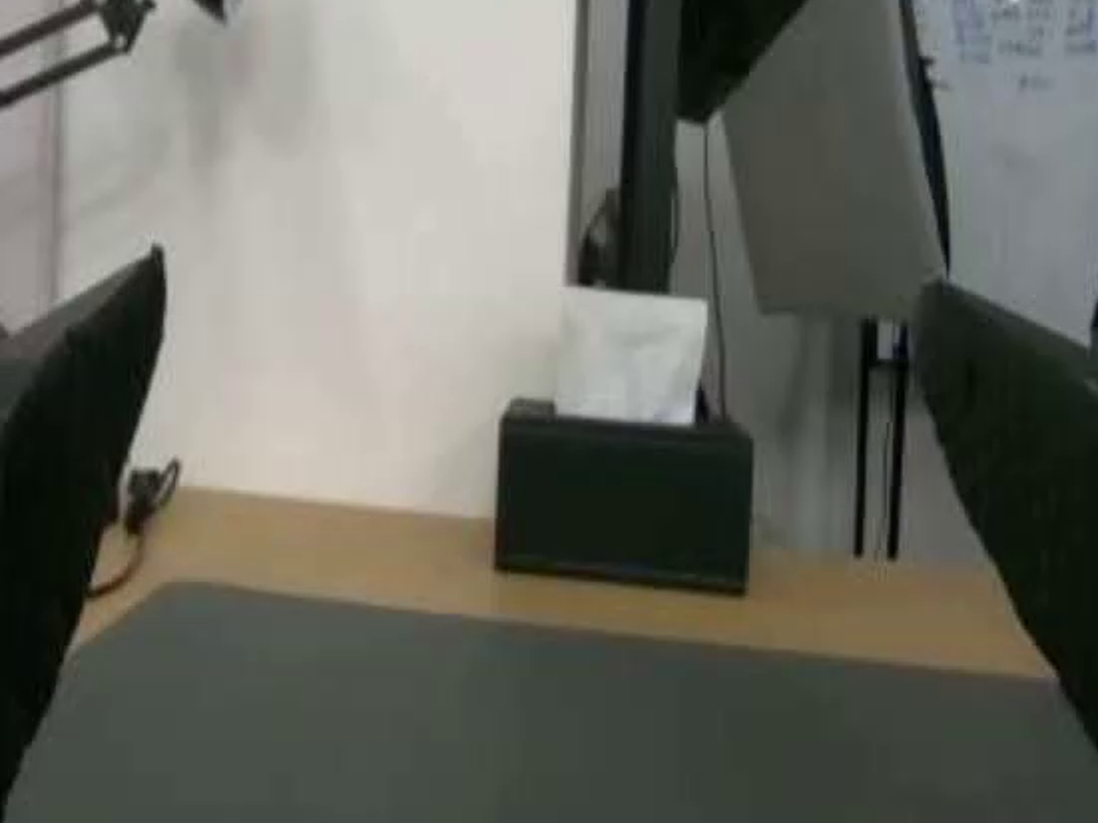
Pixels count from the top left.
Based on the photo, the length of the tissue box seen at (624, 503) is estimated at 19.7 cm.
